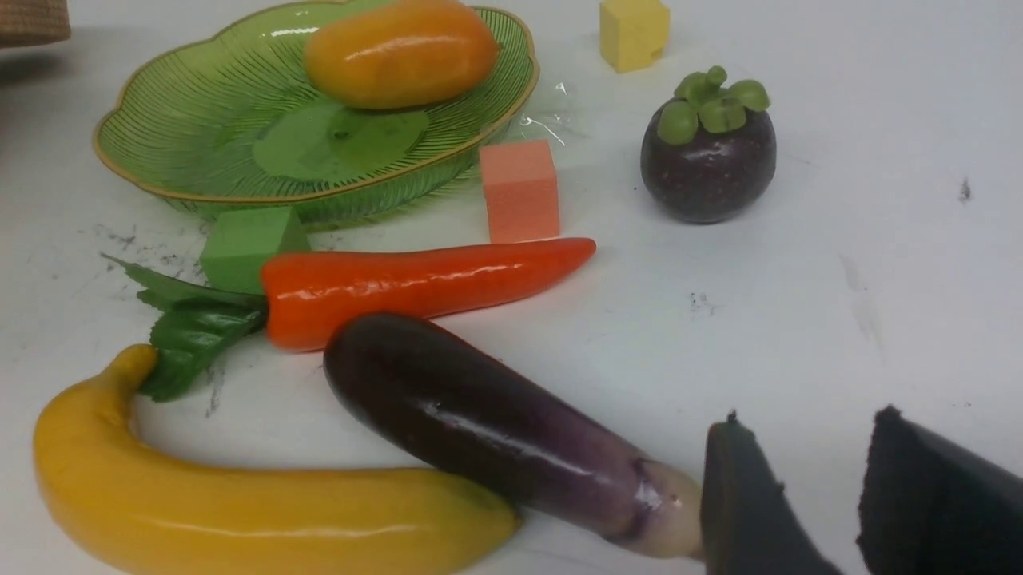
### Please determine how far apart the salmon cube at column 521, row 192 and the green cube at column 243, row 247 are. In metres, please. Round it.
approximately 0.13 metres

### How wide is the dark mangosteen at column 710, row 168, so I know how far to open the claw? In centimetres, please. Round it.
approximately 6 centimetres

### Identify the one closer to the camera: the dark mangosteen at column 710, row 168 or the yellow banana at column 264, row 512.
the yellow banana

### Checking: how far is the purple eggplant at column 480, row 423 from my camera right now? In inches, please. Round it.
approximately 9 inches

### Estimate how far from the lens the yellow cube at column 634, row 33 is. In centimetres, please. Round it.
approximately 47 centimetres

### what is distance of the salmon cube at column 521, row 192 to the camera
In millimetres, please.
approximately 340 millimetres

